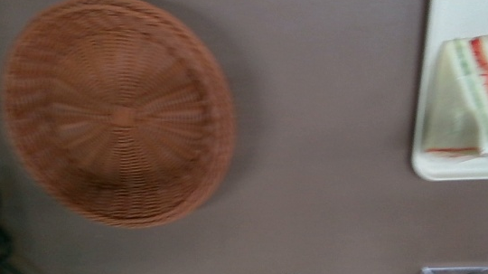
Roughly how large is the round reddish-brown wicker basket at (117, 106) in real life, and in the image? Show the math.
True size: about 29.0 cm
Edges: (30, 22), (206, 198)
Size in the image = sqrt((206 - 30)^2 + (198 - 22)^2) = 249 px
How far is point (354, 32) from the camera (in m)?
0.422
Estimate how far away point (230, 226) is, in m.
0.528
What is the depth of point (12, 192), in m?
0.540
